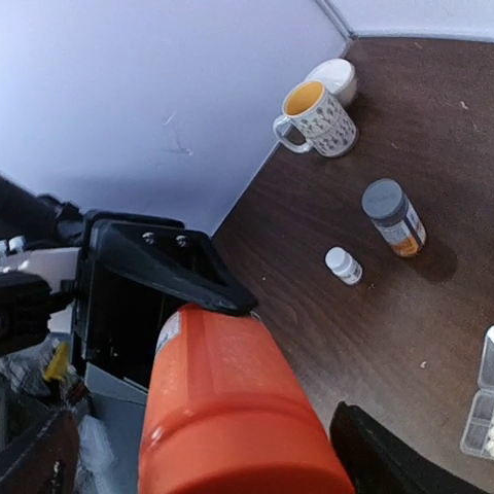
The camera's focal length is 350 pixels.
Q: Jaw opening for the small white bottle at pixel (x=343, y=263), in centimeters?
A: 3.3
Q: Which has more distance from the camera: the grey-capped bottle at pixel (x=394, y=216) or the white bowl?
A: white bowl
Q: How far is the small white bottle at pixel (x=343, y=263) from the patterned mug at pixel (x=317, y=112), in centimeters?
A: 24.9
